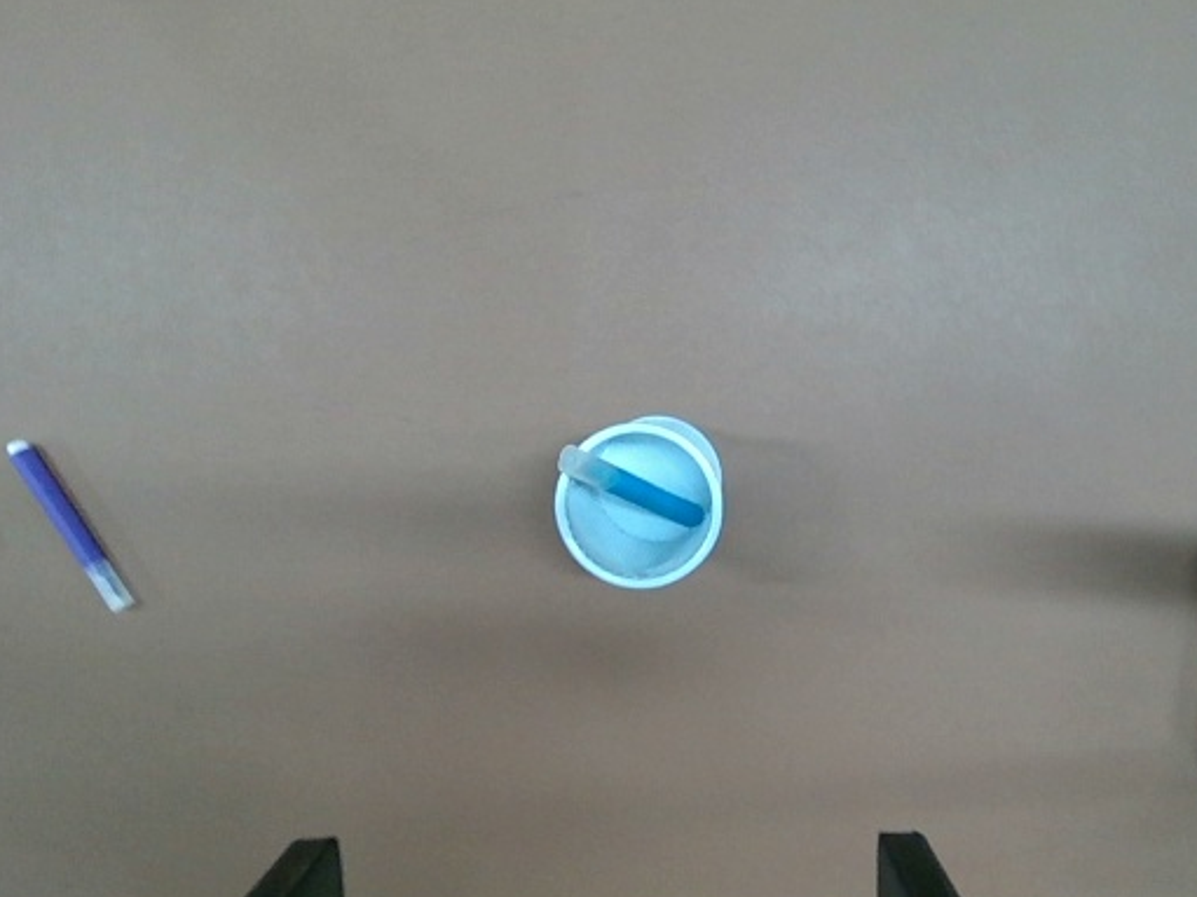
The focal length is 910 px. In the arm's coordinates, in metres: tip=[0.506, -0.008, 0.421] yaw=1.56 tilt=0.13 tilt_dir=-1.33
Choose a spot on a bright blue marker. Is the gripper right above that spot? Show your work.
Bright blue marker: pixel (584, 467)
Where the gripper would land: (732, 514)
Gap right in the picture ≈ -0.071 m
Gap up in the picture ≈ 0.040 m
Picture right, in the arm's axes = (cos(yaw), sin(yaw)) = (cos(1.56), sin(1.56)) = (0.011, 1.000)
Picture up, in the arm's axes = (-sin(yaw), cos(yaw)) = (-1.000, 0.011)
Move = gap right × picture right + gap up × picture up = -0.071 × (0.011, 1.000) + 0.040 × (-1.000, 0.011) = (-0.041, -0.071) m
New position = tip + move = (0.506, -0.008) + (-0.041, -0.071) = (0.465, -0.079) m
Distance to move = √((-0.041)² + (-0.071)²) = 0.082 m
Lined up (within 0.02 m)? 0.082 ≥ 0.02, so no
